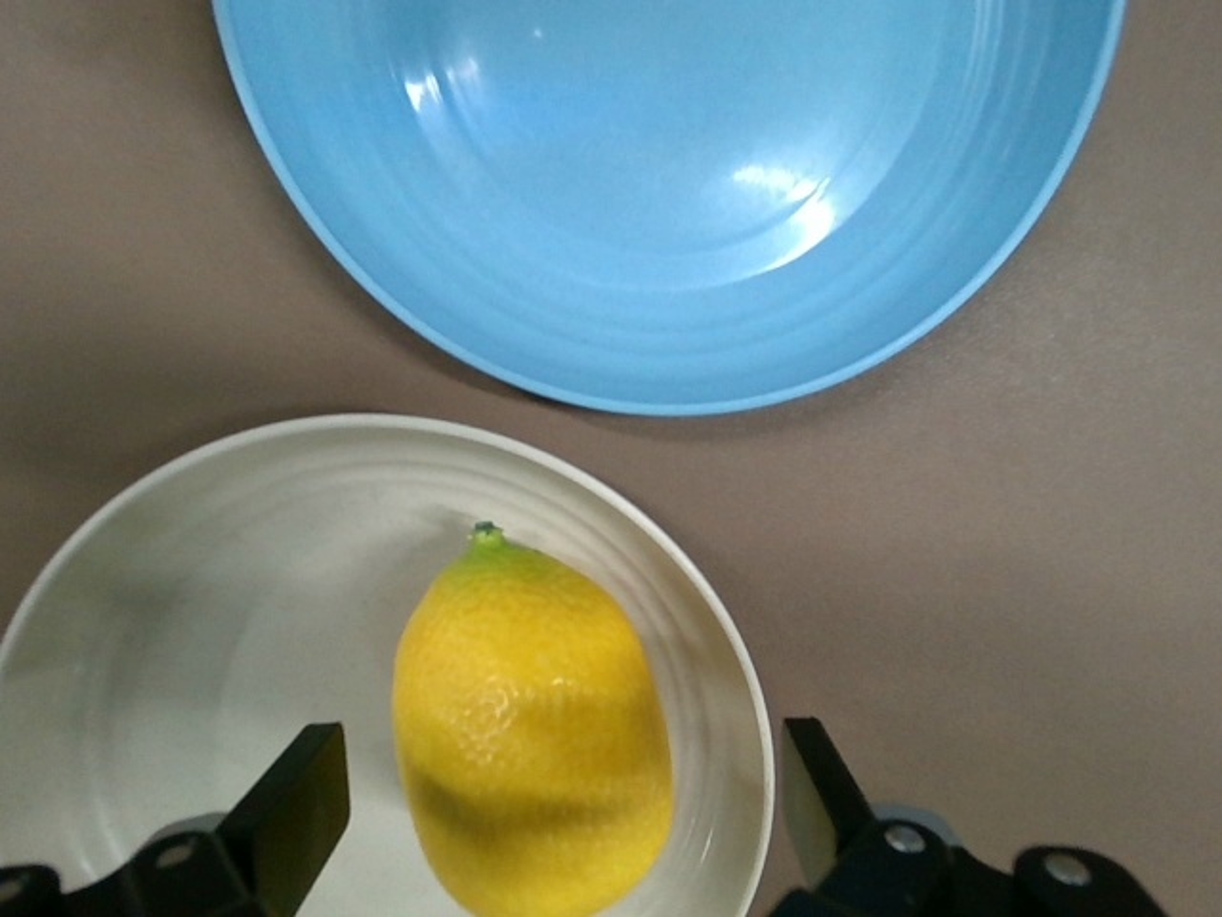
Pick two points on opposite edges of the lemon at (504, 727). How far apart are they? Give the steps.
True span ≈ 5.7 cm
Edges: (395, 743), (660, 706)
Span in pixels = √((660 - 395)² + (743 - 706)²) = 268 px
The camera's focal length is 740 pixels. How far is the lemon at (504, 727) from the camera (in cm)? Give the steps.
Distance = focal length × true span / span in pixels = 740 × 5.7 / 268 = 15.7 cm
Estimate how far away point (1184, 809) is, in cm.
22.0
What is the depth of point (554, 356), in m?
0.173
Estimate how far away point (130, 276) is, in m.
0.186
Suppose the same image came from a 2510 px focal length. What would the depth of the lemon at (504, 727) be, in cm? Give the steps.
Distance = focal length × true span / span in pixels = 2510 × 5.7 / 268 = 53.4 cm
